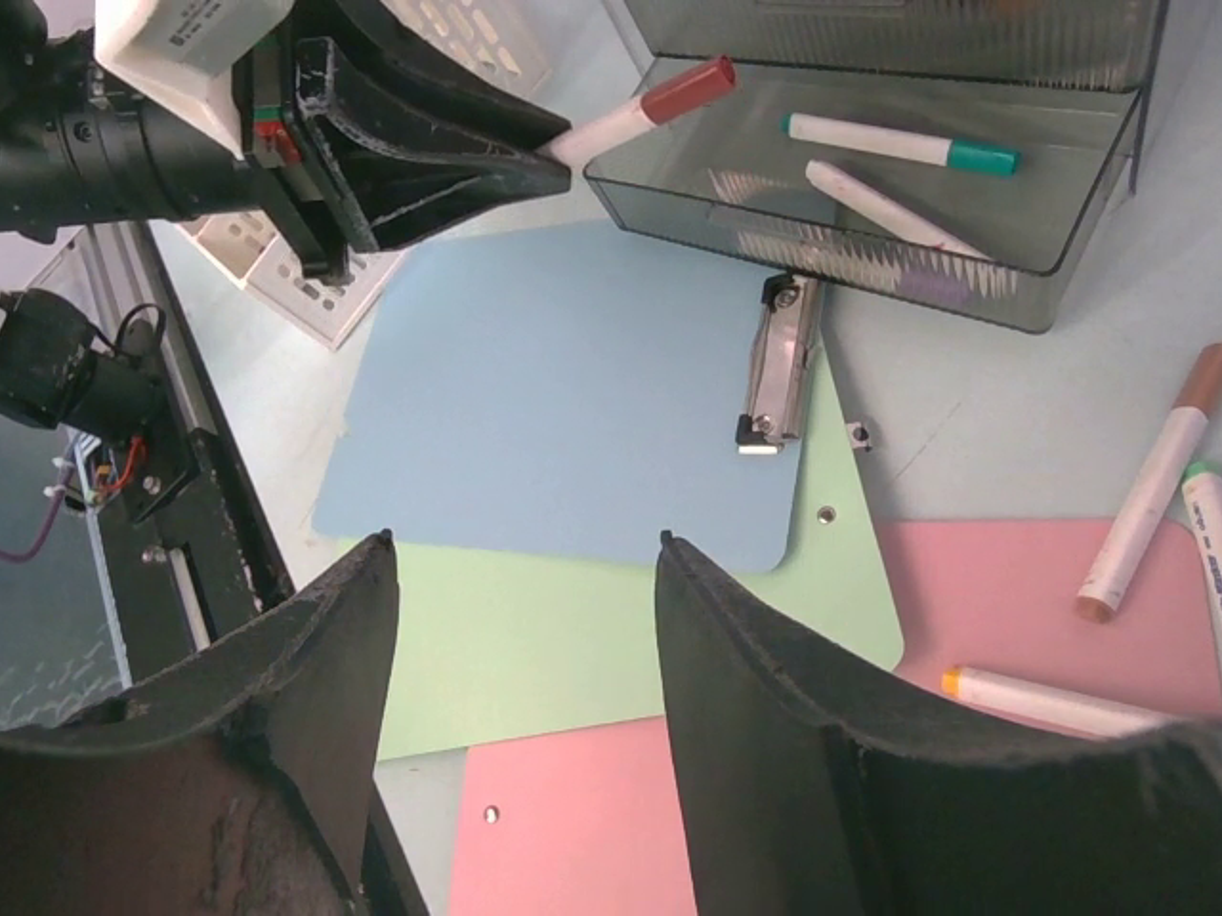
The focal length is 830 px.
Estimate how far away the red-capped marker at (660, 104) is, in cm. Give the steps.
Actual span ≈ 7.0 cm
Opposite edges: (555, 158), (734, 68)
Span in pixels = sqrt((734 - 555)^2 + (158 - 68)^2) = 200 px
Distance = focal length * actual span / span in pixels = 830 * 7.0 / 200 = 29.1 cm
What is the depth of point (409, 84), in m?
0.269
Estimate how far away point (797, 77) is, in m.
0.419
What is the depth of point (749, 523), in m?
0.381
